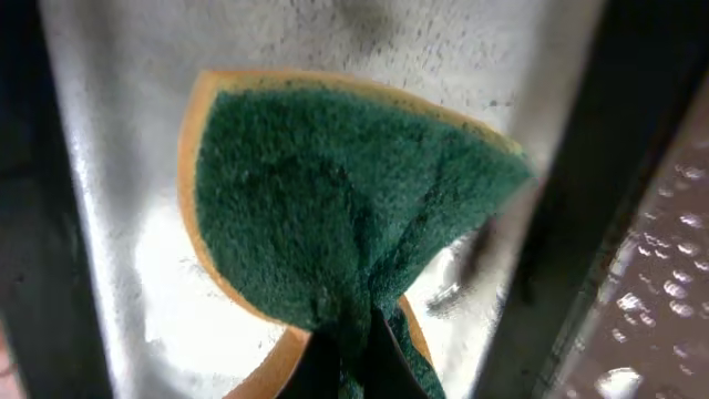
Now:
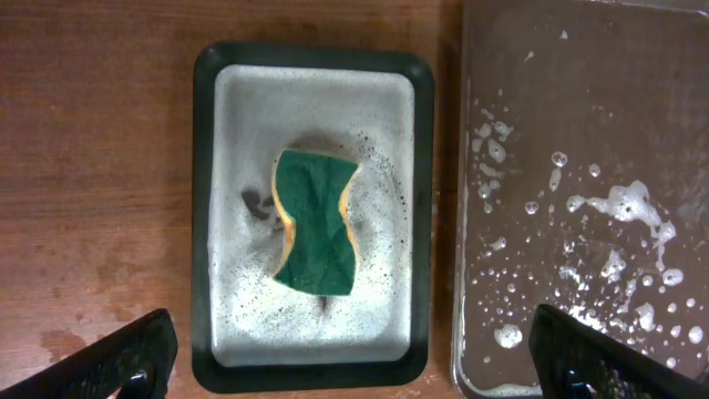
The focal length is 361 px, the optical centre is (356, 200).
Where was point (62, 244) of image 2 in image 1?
out of view
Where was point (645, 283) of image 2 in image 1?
out of view
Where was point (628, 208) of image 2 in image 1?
out of view
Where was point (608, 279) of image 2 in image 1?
out of view
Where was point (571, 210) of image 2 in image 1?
out of view
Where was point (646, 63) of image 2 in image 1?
out of view
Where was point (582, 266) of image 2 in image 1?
out of view
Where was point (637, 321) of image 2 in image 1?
out of view
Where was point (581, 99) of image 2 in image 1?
out of view
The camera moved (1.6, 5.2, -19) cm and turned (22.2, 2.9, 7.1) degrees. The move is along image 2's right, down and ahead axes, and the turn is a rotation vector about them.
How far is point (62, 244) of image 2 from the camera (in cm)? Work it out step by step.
Match in image 1: out of view, so can't triangulate
Estimated depth: about 29.4 cm
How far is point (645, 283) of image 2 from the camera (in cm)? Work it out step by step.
Match in image 1: out of view, so can't triangulate
Estimated depth: about 36.2 cm
